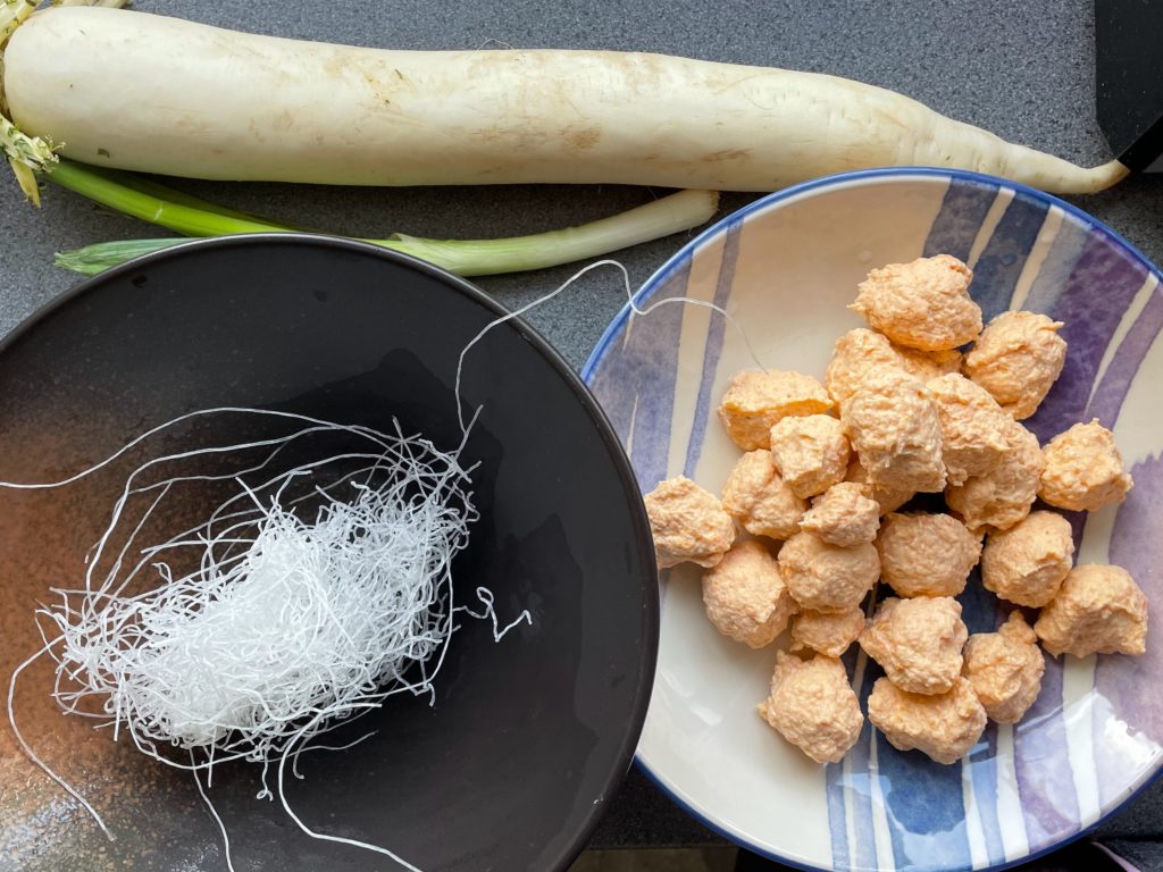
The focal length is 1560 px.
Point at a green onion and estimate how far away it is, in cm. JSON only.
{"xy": [417, 246], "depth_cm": 61.0}
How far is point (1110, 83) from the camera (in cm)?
61.9
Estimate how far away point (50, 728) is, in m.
0.513
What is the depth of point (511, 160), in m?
0.602
